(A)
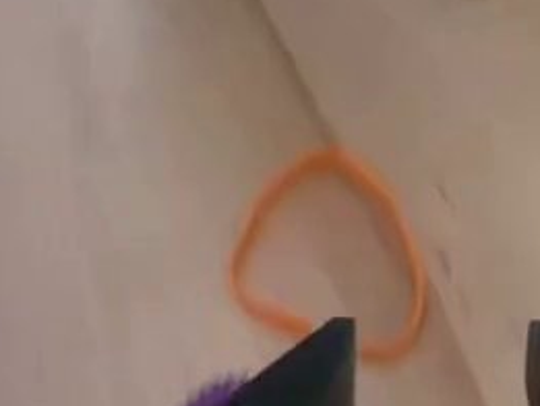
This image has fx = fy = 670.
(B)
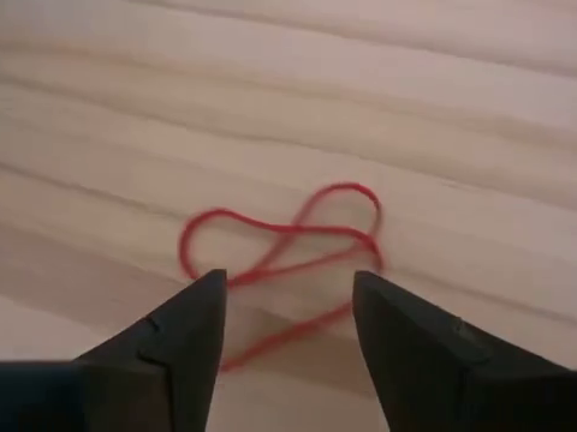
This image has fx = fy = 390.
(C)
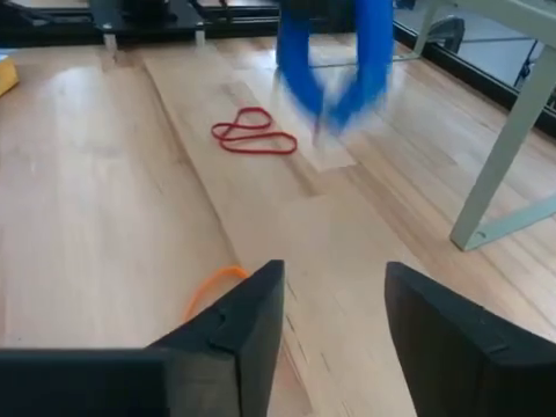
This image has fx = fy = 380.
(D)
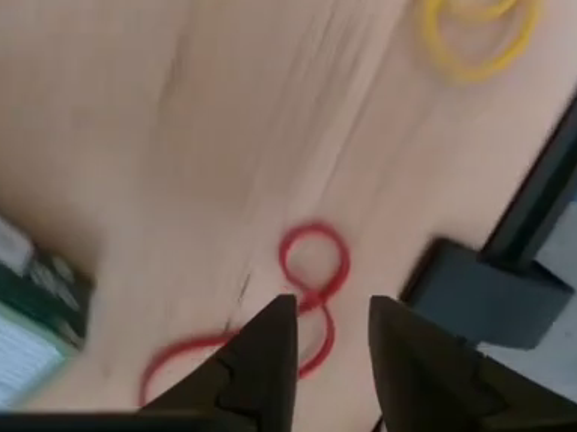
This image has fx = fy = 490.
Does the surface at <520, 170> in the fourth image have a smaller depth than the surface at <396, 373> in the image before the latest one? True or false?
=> true
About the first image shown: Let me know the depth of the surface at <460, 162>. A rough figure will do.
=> 199mm
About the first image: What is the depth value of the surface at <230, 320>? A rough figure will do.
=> 183mm
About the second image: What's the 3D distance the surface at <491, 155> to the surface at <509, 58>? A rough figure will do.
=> 40mm
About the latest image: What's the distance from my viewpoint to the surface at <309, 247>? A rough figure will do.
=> 139mm
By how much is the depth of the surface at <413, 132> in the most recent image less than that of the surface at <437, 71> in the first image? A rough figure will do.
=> 92mm
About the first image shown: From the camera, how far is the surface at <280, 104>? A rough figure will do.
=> 226mm
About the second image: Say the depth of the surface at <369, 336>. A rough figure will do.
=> 94mm
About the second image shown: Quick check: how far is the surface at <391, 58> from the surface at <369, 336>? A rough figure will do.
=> 112mm
